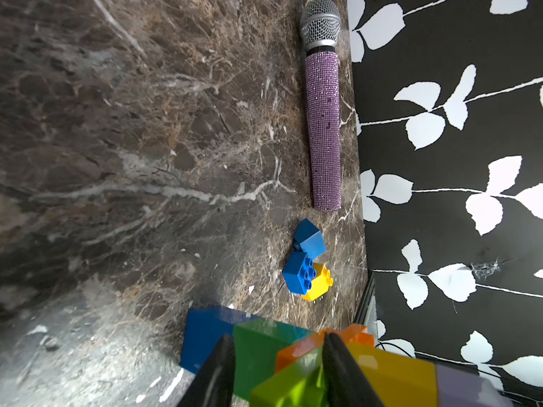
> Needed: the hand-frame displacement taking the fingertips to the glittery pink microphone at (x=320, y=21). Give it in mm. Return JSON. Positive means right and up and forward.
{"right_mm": 53, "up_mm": 143, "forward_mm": 276}
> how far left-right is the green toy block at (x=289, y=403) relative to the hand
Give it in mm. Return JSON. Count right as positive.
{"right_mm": 4}
